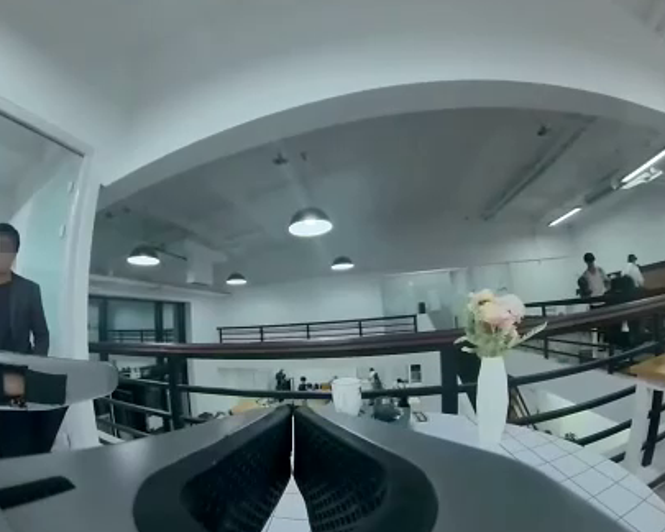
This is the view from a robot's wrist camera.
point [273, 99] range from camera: 1.20m
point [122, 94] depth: 1.46m
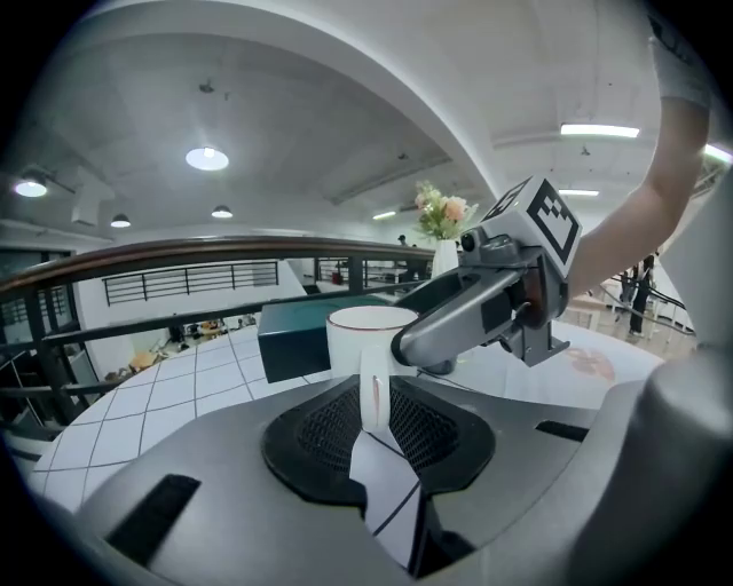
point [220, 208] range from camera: 3.06m
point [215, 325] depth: 5.13m
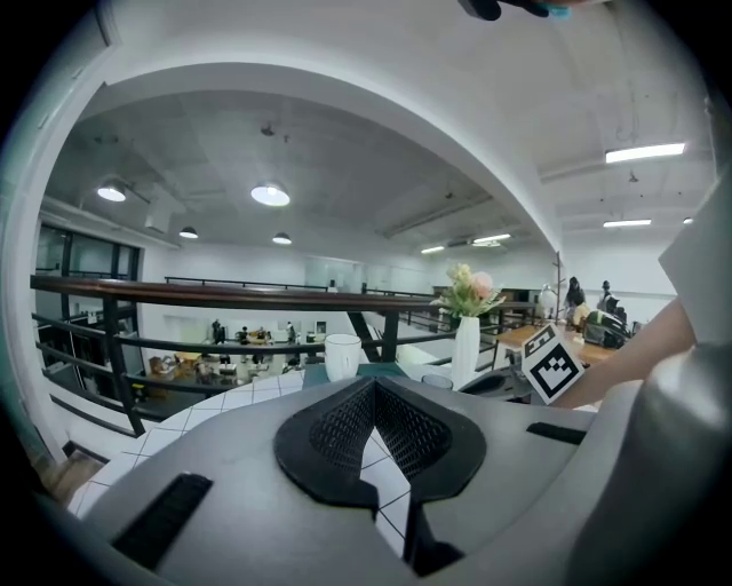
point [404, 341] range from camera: 0.90m
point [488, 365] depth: 1.30m
